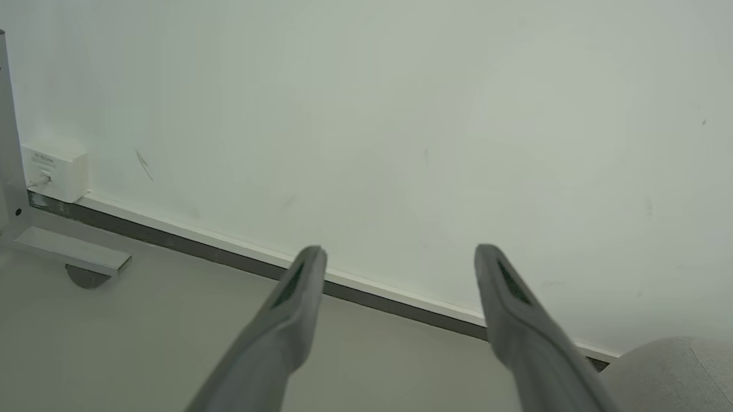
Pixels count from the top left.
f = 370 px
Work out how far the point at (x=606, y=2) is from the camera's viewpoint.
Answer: 20 inches
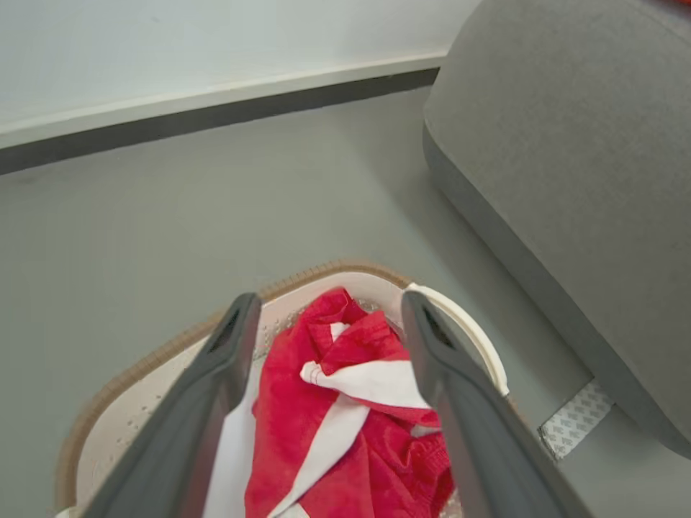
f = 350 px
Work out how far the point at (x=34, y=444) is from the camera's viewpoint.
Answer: 12 inches
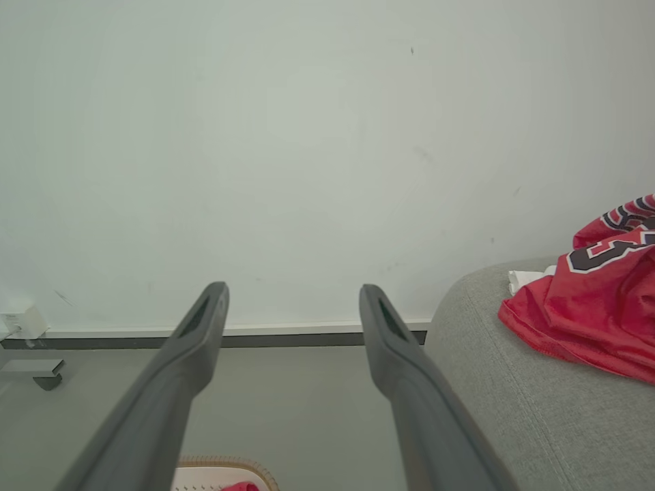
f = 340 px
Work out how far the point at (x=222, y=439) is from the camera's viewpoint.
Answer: 23 inches
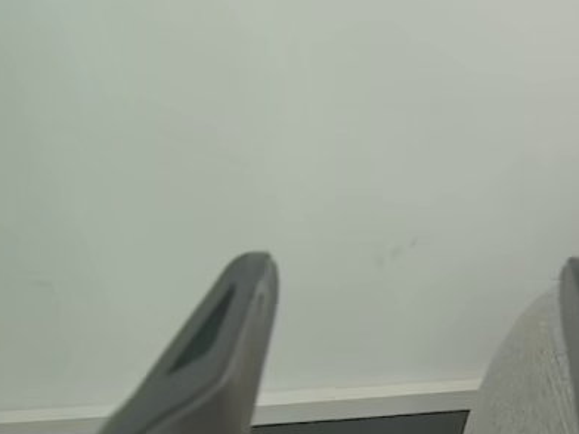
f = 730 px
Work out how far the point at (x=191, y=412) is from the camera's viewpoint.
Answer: 3 inches
